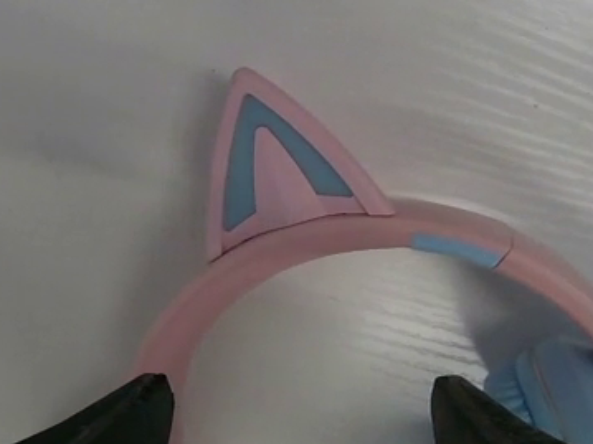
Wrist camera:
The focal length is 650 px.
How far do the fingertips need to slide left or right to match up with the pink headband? 2mm left.
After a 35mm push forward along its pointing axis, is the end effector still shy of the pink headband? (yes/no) Yes.
